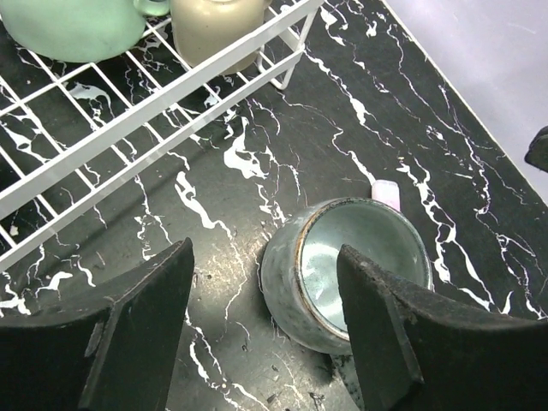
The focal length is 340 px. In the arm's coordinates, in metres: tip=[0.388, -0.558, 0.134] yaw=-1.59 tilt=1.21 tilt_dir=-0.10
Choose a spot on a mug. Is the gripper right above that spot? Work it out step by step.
Mug: at (65, 30)
Spot straight below the gripper: (236, 280)
Offset right in the image ~ -0.121 m
Offset up in the image ~ 0.144 m
Image right, in the arm's axes = (cos(yaw), sin(yaw)) = (cos(-1.59), sin(-1.59)) = (-0.019, -1.000)
Image up, in the arm's axes = (-sin(yaw), cos(yaw)) = (1.000, -0.019)
Move = offset right * image right + offset up * image up = -0.121 * (-0.019, -1.000) + 0.144 * (1.000, -0.019) = (0.146, 0.118) m
Goal = tip + move = (0.388, -0.558) + (0.146, 0.118) = (0.534, -0.440) m
Distance to move = sqrt(0.146**2 + 0.118**2) = 0.188 m
Lined up (within 0.02 m)? 0.188 >= 0.02, so no
